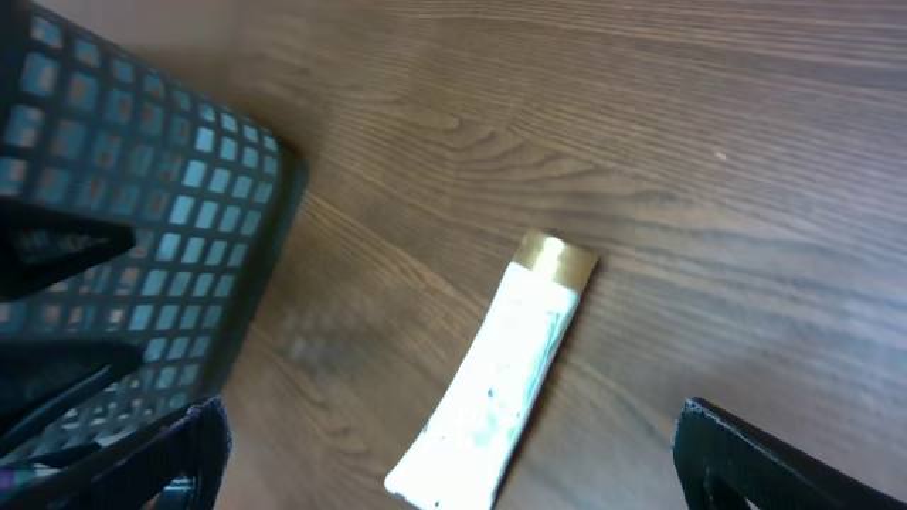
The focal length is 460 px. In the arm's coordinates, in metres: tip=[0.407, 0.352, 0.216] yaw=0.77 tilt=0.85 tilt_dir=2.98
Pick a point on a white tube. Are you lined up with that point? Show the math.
White tube: at (445, 475)
Spot straight below the gripper: (660, 380)
Offset right in the picture ≈ -0.134 m
Offset up in the picture ≈ -0.065 m
Picture right, in the arm's axes = (cos(yaw), sin(yaw)) = (cos(0.77), sin(0.77)) = (0.718, 0.696)
Picture up, in the arm's axes = (-sin(yaw), cos(yaw)) = (-0.696, 0.718)
Move = offset right × picture right + offset up × picture up = -0.134 × (0.718, 0.696) + (-0.065) × (-0.696, 0.718) = (-0.051, -0.140) m
Goal = tip + move = (0.407, 0.352) + (-0.051, -0.140) = (0.356, 0.212) m
Length of the move = √((-0.051)² + (-0.140)²) = 0.149 m
Lined up (within 0.02 m)? 0.149 ≥ 0.02, so no
